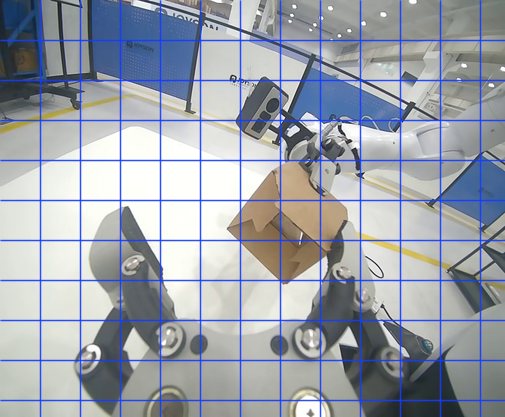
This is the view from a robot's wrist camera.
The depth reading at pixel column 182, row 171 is 48 cm.
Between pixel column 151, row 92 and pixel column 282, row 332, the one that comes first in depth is pixel column 282, row 332.
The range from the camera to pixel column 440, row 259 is 181 cm.
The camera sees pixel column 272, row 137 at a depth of 286 cm.
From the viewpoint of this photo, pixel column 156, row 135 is 58 cm away.
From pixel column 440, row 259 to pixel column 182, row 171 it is 264 cm.
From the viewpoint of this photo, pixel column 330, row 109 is 250 cm away.
